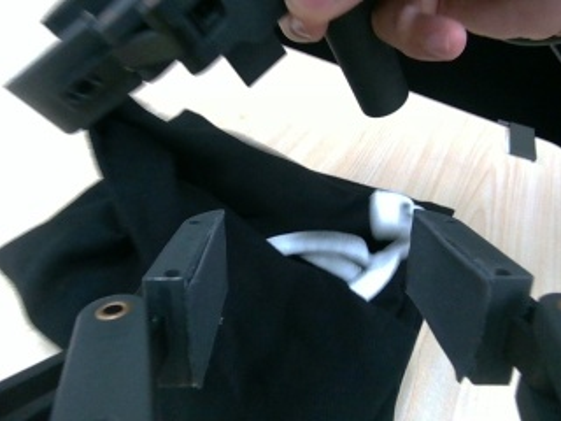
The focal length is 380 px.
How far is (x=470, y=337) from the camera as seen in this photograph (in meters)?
0.073

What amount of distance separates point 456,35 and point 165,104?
0.251m

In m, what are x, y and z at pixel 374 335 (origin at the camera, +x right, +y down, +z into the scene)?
(0.049, 0.066, 0.199)

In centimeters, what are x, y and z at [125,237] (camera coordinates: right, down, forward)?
(-8.7, 1.5, 21.5)

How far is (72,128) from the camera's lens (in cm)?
13.3

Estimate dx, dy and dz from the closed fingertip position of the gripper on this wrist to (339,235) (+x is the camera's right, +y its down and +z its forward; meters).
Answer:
(0.024, 0.008, 0.118)

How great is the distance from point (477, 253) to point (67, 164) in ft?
0.889

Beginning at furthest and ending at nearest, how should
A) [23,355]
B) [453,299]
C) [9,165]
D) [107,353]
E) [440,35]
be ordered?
1. [9,165]
2. [23,355]
3. [440,35]
4. [453,299]
5. [107,353]

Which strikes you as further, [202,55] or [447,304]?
[202,55]

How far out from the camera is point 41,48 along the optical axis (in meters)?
0.364

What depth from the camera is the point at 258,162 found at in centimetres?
24.6

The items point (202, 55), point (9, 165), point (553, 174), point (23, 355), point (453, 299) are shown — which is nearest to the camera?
point (453, 299)

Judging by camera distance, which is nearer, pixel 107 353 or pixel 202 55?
pixel 107 353

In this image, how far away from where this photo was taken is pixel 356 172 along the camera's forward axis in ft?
0.960

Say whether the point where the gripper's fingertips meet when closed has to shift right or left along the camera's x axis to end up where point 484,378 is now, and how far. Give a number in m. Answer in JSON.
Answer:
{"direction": "right", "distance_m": 0.027}

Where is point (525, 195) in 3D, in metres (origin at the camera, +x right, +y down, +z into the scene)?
(0.190, -0.012, 0.291)

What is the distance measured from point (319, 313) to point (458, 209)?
139 mm

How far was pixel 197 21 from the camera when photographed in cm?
10.3

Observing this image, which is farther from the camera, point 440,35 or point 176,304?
point 440,35

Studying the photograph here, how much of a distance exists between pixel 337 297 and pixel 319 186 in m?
0.078

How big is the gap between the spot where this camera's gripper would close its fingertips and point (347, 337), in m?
0.105

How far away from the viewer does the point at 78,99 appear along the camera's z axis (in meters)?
0.127

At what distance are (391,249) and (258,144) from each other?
135 millimetres

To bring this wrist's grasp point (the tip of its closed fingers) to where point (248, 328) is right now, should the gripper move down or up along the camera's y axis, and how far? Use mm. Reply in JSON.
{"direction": "down", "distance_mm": 53}

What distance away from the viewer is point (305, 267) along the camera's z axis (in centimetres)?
21.9

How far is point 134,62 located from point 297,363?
153mm

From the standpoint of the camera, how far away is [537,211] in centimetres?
27.9
